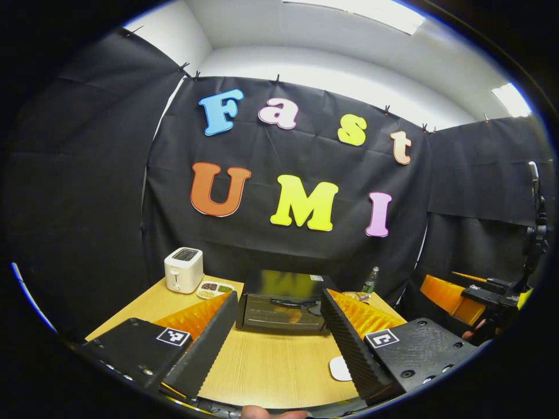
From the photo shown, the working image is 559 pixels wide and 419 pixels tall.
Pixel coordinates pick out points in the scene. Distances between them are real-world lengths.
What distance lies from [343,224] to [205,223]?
0.75 meters

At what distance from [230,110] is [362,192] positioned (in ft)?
3.08

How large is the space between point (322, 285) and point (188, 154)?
983mm

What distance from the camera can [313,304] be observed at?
1.543 ft

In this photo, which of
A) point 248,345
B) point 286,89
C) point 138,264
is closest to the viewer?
point 248,345

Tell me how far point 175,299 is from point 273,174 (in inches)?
32.22

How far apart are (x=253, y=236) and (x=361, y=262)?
0.66m

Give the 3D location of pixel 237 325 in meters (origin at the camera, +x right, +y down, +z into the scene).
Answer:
(-0.139, 0.424, 0.484)

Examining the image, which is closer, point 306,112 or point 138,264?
point 138,264

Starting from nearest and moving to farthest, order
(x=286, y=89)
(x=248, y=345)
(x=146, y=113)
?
(x=248, y=345)
(x=146, y=113)
(x=286, y=89)

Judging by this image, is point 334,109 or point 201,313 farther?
point 334,109

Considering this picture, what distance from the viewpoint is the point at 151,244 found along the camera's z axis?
0.86m

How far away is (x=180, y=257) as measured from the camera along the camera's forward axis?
0.67m

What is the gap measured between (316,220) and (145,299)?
0.93m

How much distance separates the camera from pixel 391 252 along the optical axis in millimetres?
998

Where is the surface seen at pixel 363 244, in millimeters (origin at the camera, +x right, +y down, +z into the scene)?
(486, 226, 980)

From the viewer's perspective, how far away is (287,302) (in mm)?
464

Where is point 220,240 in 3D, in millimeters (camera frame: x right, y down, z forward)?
(-311, 186, 940)

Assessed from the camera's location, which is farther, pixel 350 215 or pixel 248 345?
pixel 350 215

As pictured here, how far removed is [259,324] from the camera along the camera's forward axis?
48.7 cm

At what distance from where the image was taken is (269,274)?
62.1 centimetres

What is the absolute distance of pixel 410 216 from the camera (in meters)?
1.00

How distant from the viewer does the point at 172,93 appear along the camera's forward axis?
2.525 feet
